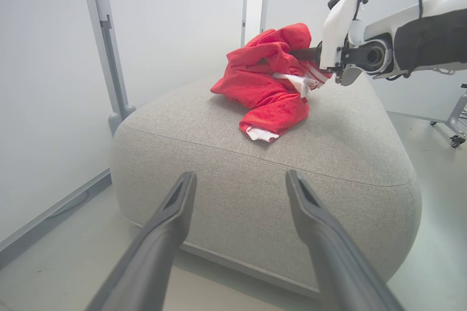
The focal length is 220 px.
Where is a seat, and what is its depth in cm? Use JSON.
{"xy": [341, 142], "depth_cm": 34.6}
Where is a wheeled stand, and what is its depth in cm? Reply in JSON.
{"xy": [456, 119], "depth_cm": 121.1}
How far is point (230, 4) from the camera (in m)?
1.22
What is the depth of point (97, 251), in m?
0.55
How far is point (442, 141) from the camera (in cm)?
122.3
